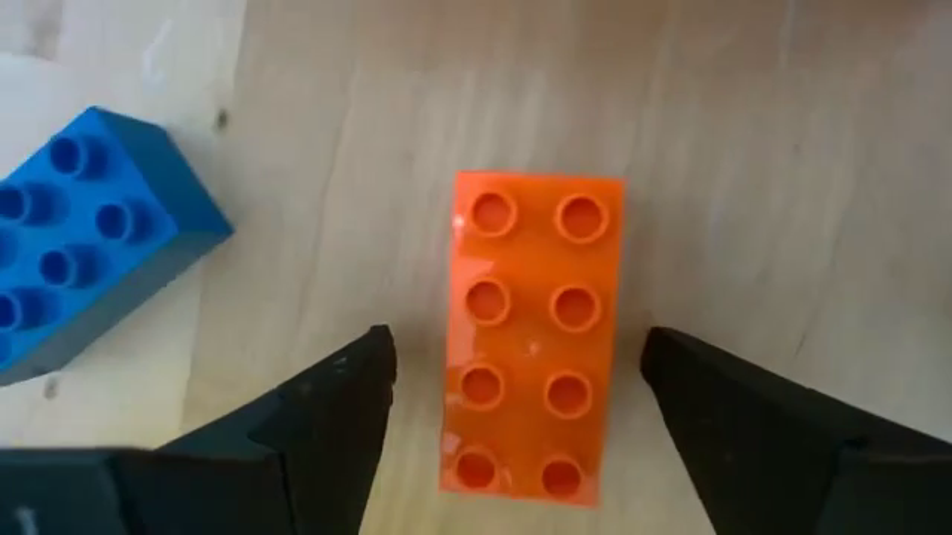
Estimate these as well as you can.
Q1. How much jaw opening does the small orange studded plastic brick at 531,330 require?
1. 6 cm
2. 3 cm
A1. 2

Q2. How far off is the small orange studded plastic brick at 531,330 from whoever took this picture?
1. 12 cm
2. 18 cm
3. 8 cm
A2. 3

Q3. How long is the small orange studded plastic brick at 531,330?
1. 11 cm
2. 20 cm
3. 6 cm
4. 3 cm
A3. 3

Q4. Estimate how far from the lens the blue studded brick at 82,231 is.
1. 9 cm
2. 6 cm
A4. 1

